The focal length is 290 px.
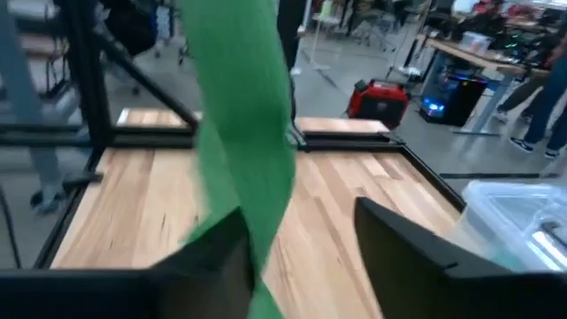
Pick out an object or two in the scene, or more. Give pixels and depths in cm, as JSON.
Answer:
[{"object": "strip", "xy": [244, 124], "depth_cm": 8.8}]

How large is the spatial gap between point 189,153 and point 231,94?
56.9 centimetres

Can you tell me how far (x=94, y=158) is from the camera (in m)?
0.563

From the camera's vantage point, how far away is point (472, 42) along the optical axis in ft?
9.578

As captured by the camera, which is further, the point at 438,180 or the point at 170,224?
the point at 438,180

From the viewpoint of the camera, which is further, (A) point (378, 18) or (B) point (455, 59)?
(A) point (378, 18)

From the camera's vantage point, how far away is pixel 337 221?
522 mm

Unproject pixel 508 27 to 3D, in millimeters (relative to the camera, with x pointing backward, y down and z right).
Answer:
(-3006, -1384, 2405)

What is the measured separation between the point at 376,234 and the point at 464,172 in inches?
109.00

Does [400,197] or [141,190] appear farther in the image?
[400,197]

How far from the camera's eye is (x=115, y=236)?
0.424 m

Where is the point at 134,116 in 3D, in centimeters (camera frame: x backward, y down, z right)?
(-71.5, -10.2, -37.2)

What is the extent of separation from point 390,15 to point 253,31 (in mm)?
5400

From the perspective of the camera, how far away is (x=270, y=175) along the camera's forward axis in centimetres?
9.2

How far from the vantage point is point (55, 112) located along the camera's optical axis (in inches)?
53.60

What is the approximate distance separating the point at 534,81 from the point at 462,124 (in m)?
0.771

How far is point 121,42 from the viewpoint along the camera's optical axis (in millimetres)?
2247

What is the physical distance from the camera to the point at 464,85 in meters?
3.035
